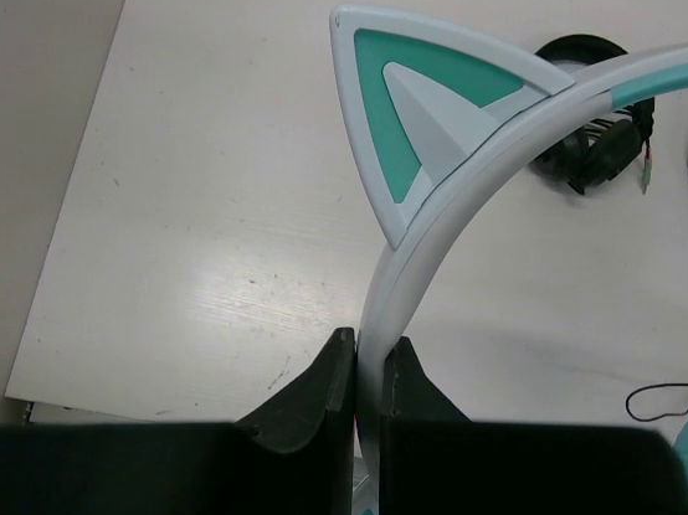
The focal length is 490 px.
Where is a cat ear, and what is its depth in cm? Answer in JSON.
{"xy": [427, 87], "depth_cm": 10.5}
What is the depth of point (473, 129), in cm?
10.7
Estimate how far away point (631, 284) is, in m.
0.569
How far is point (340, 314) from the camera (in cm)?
52.9
